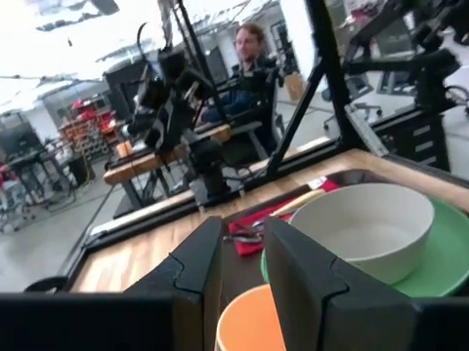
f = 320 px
### how far do I still have to push forward to be even with the orange cup near x=248, y=326
(Unit: centimeters) Format: JSON
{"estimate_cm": 14.3}

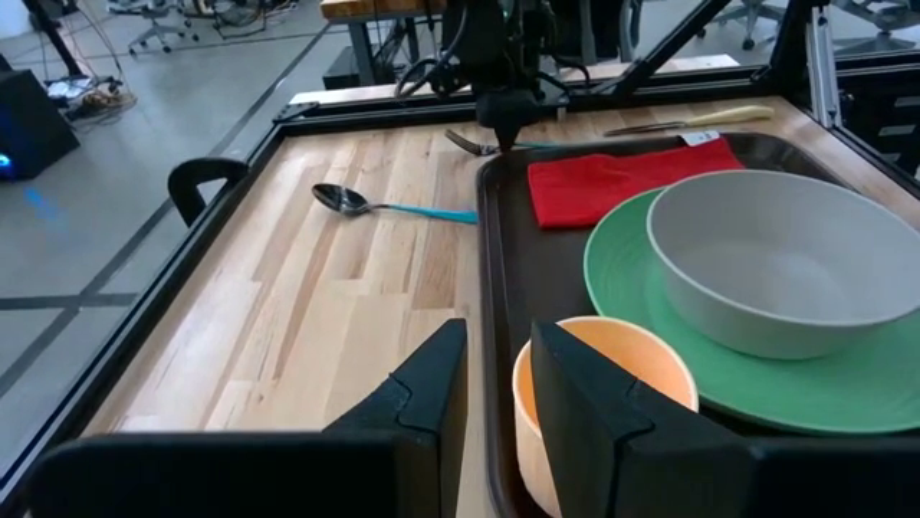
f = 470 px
### how far do I still have to push forward to be even with the tan cup
(Unit: centimeters) Format: JSON
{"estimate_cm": 13.1}

